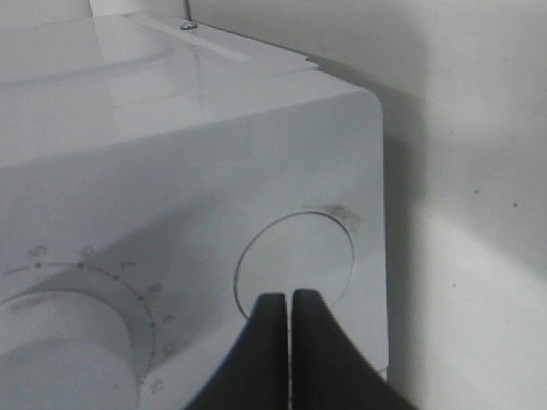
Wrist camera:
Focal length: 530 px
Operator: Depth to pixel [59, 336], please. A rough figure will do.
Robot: About 11 centimeters.
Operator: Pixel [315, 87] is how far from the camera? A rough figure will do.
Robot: About 14 centimeters.
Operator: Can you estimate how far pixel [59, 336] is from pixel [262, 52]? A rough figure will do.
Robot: About 13 centimeters.
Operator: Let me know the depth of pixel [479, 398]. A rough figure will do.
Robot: About 15 centimeters.
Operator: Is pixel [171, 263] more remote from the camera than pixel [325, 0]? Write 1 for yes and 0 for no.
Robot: 0
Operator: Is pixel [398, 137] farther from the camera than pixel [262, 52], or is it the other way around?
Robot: Pixel [262, 52].
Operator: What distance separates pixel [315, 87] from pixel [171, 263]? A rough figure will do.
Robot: About 6 centimeters.
